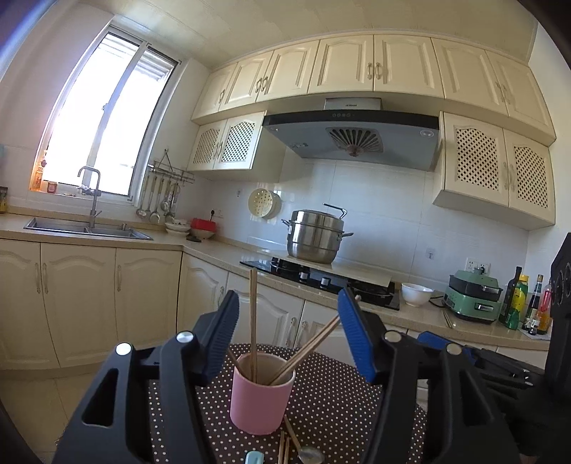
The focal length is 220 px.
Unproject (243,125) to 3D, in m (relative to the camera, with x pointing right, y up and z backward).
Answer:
(-0.303, 0.801, -1.394)

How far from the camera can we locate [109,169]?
1.17 m

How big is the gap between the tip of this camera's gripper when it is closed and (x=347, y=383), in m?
0.39

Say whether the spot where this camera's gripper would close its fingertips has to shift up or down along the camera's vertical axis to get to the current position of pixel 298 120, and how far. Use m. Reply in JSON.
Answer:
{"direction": "up", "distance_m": 0.608}

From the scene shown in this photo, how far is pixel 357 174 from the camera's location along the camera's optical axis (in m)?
1.29

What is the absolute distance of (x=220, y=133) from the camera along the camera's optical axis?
151.2 cm

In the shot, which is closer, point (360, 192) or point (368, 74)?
point (368, 74)

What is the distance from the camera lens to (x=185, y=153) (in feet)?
5.36

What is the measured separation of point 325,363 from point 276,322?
429 mm

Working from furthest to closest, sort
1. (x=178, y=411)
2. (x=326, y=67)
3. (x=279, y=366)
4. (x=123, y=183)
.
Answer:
(x=123, y=183), (x=326, y=67), (x=279, y=366), (x=178, y=411)

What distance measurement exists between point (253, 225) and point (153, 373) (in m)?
1.64

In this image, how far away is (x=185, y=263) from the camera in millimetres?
1175

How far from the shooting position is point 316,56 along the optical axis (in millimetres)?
1011

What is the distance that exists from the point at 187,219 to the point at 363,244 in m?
1.45

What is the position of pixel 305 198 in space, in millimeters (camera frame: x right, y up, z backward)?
(126, 271, -1466)

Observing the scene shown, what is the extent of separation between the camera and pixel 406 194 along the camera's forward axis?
3.734 feet

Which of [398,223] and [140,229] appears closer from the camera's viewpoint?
[398,223]

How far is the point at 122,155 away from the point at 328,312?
5.675ft

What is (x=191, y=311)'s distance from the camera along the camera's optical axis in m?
1.14

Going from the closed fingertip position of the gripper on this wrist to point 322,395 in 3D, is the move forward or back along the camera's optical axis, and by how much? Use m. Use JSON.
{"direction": "forward", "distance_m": 0.199}

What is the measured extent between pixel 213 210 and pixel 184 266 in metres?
0.85

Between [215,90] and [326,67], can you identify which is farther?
[215,90]

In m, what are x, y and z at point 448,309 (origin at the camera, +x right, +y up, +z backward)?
(0.724, -0.321, -0.751)

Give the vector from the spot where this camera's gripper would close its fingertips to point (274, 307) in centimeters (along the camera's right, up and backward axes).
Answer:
(-5.1, -24.9, -73.8)

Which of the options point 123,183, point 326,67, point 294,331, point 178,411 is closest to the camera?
point 178,411

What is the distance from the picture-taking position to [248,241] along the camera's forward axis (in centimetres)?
168.7

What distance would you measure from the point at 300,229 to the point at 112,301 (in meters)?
1.04
